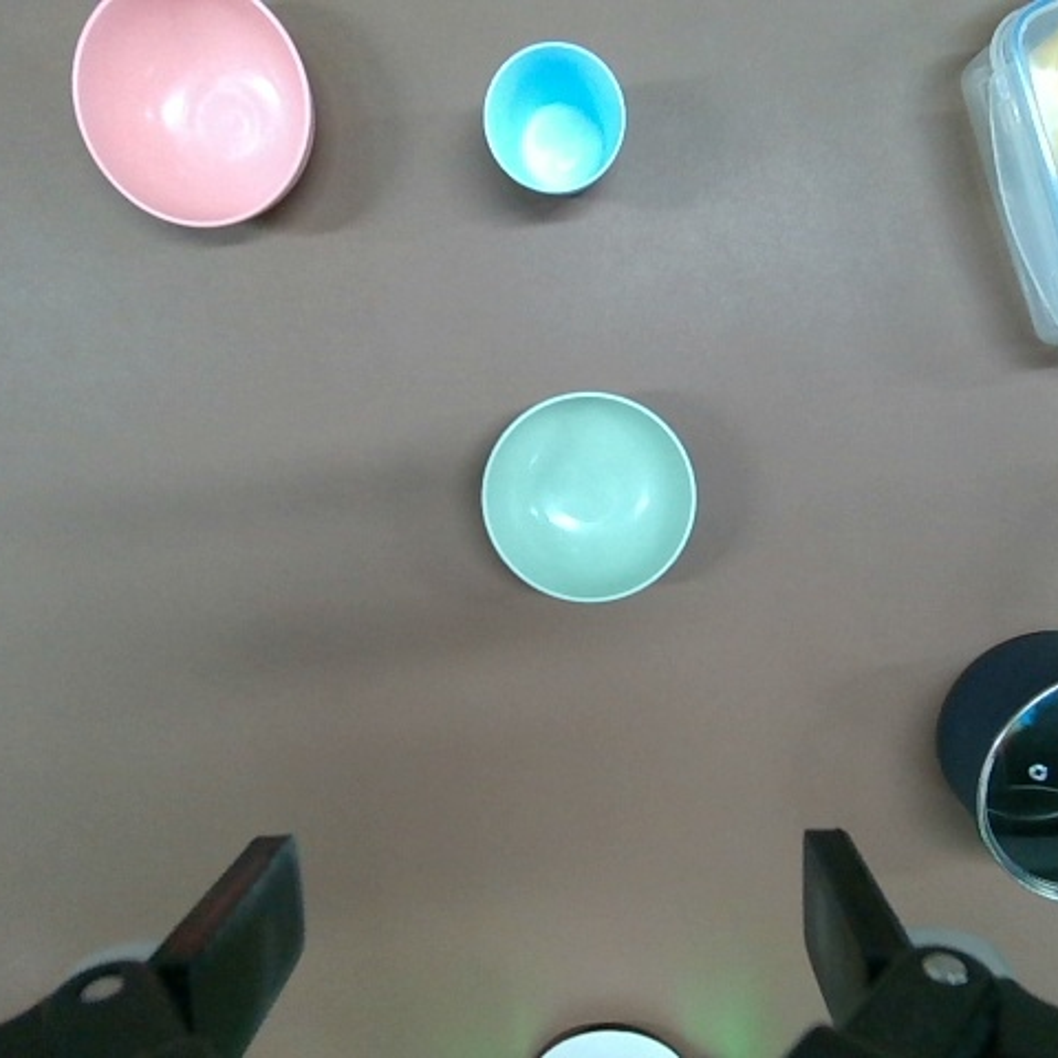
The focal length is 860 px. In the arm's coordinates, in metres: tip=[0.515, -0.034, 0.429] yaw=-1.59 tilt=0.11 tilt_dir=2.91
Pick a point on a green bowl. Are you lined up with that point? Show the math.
Green bowl: at (589, 474)
Spot straight below the gripper: (603, 481)
Error right in the image ≈ -0.009 m
Error up in the image ≈ 0.005 m
Image right, in the arm's axes = (cos(yaw), sin(yaw)) = (cos(-1.59), sin(-1.59)) = (-0.019, -1.000)
Image up, in the arm's axes = (-sin(yaw), cos(yaw)) = (1.000, -0.019)
Move = error right × image right + error up × image up = -0.009 × (-0.019, -1.000) + 0.005 × (1.000, -0.019) = (0.005, 0.009) m
New position = tip + move = (0.515, -0.034) + (0.005, 0.009) = (0.520, -0.025) m
Distance to move = √(0.005² + 0.009²) = 0.010 m
Lined up (within 0.02 m)? 0.010 < 0.02, so yes
